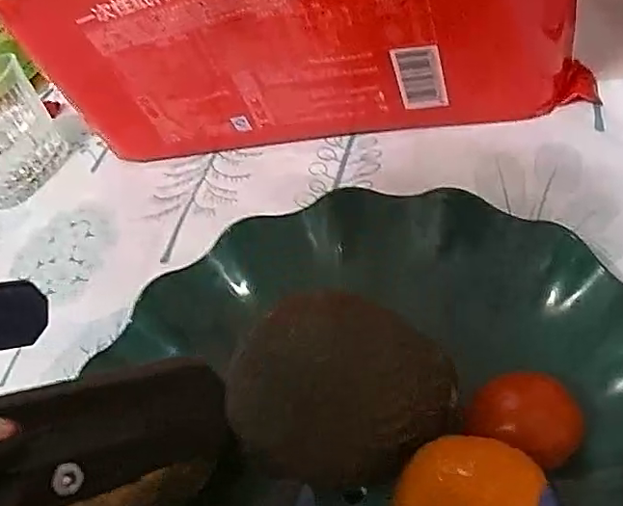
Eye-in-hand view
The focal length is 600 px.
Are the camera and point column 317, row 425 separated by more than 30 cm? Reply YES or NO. NO
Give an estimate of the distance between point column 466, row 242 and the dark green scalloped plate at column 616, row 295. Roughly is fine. 6 cm
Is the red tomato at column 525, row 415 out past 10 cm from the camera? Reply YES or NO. YES
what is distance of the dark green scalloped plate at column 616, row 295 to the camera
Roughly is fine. 19 cm
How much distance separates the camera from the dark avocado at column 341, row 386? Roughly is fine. 17 cm
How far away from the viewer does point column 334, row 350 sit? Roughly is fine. 17 cm
